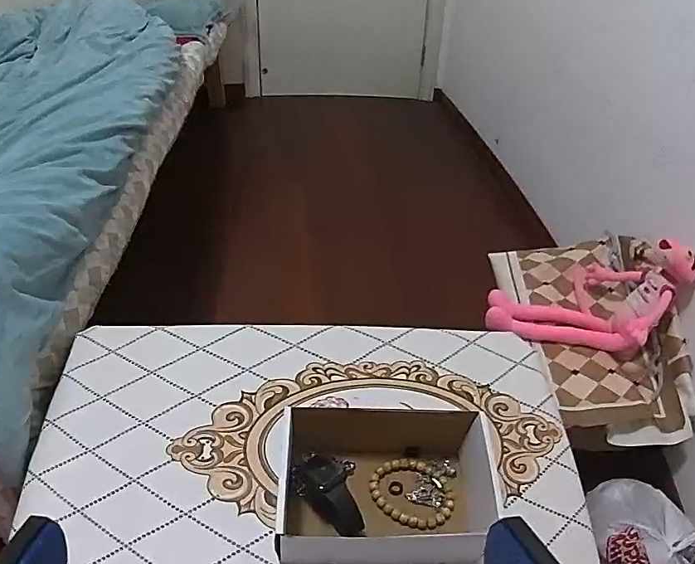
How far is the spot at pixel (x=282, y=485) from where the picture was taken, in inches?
14.6 in, roughly.
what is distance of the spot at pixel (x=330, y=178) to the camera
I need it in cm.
Maybe 180.2 cm.
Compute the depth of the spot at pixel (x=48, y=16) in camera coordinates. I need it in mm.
That's 1488 mm.
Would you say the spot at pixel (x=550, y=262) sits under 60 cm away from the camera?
No.
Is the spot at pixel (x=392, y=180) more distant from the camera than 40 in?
Yes.
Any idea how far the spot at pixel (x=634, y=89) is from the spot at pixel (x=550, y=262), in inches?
Looks like 19.3 in.
